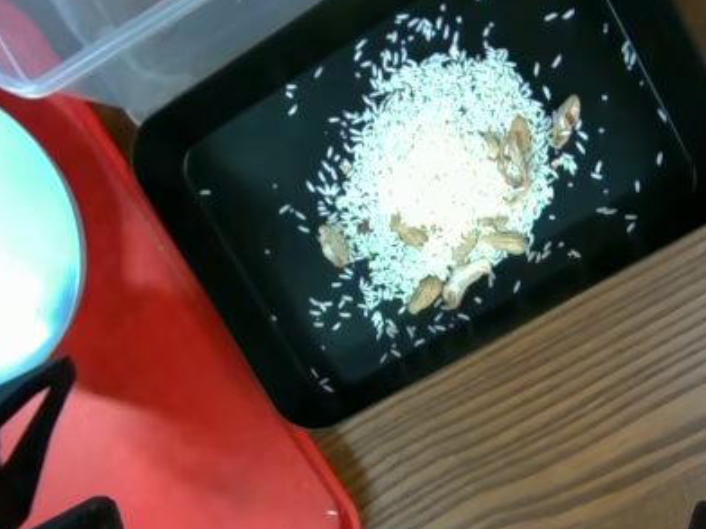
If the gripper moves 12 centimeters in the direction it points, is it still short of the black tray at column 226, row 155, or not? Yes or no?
yes
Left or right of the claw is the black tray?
left
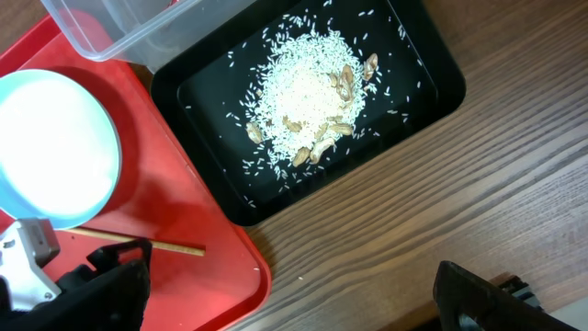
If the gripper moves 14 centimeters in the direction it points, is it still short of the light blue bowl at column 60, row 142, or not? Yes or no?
yes
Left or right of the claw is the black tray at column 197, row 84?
left
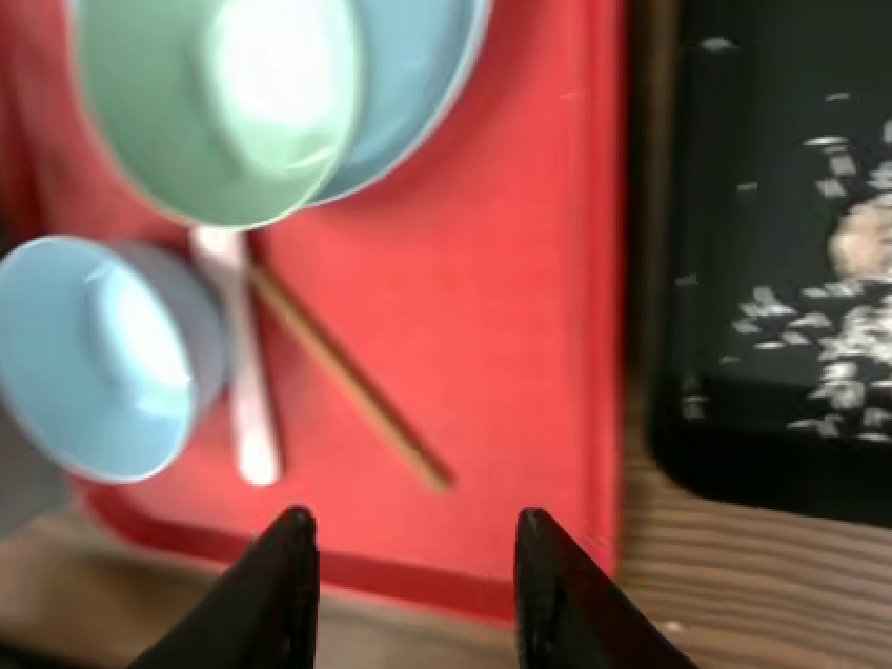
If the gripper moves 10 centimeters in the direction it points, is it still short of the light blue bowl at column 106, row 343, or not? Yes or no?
yes
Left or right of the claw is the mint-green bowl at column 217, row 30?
left
